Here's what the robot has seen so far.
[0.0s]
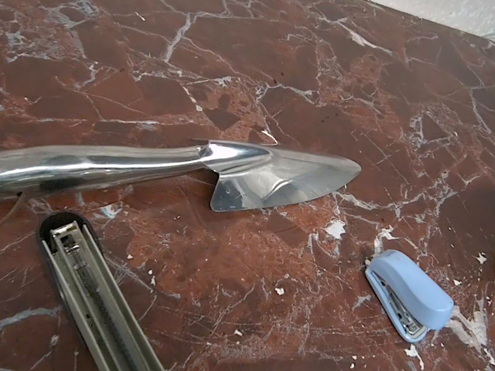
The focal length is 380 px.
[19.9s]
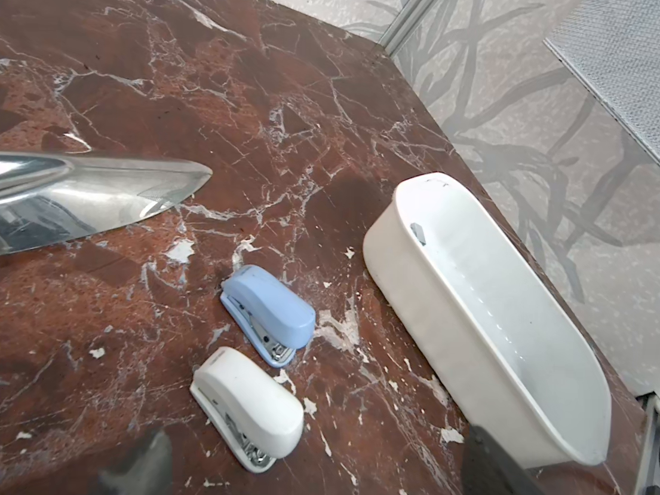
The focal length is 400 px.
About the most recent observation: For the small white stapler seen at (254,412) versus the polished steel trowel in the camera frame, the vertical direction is down.
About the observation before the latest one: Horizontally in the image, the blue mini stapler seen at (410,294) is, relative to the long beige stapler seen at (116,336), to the right.
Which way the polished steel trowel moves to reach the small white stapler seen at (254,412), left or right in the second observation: right.
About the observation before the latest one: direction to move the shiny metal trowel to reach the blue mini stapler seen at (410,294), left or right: right
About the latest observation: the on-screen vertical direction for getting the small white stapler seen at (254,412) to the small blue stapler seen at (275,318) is up
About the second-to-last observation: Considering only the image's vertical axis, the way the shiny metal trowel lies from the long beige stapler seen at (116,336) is up.
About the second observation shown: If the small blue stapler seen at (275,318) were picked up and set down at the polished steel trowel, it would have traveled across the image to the left.
